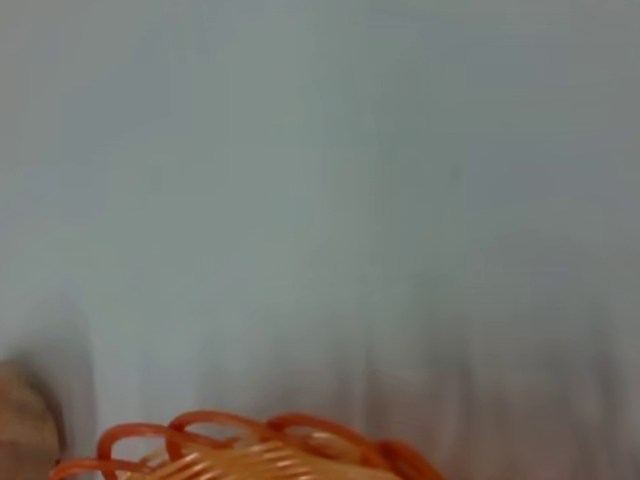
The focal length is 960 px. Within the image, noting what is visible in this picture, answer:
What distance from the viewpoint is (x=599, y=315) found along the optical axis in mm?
205

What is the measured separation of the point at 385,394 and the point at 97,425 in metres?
0.126

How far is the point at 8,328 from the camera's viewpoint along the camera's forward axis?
367mm

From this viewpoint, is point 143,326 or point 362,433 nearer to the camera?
point 362,433

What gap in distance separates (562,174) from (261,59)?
104 millimetres

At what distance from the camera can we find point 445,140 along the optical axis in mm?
233

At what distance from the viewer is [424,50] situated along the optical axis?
23.9cm

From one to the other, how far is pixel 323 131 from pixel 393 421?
0.261 feet

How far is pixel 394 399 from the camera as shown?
23.9 centimetres

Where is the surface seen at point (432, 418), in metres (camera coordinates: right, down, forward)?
(0.027, 0.043, 0.231)

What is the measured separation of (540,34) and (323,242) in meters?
0.078

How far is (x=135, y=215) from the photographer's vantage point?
316 millimetres

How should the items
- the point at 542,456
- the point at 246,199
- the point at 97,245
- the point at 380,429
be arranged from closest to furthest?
the point at 542,456 < the point at 380,429 < the point at 246,199 < the point at 97,245

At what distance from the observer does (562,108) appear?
213 mm

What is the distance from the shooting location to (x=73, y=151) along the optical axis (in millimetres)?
343

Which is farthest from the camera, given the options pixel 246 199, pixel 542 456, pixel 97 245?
pixel 97 245

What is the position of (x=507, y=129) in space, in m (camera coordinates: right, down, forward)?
(0.043, -0.025, 0.222)

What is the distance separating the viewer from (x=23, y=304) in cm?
36.0

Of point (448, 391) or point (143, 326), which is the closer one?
point (448, 391)

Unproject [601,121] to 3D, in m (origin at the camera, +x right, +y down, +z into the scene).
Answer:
(0.059, -0.025, 0.207)

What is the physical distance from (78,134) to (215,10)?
7.9 cm

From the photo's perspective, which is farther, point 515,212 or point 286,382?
point 286,382

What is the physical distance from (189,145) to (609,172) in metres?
0.139
